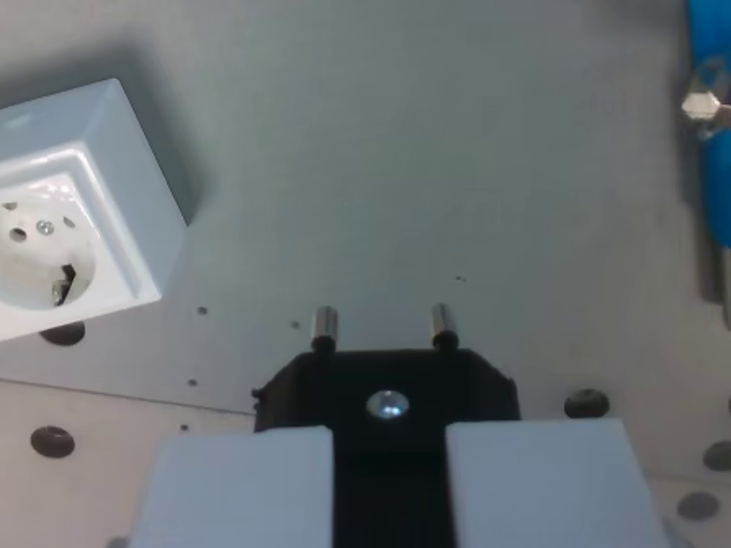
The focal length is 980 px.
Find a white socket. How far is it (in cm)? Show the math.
Location: (43, 203)
Opposite edges: (14, 107), (76, 321)
Size in the image = sqrt((76 - 14)^2 + (321 - 107)^2) = 223 px
True size ≈ 7.4 cm
Depth = focal length * true size / size in the image = 980 * 7.4 / 223 = 32.5 cm
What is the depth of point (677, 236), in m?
0.36
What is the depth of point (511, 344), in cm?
38.7
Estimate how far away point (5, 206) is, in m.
0.30
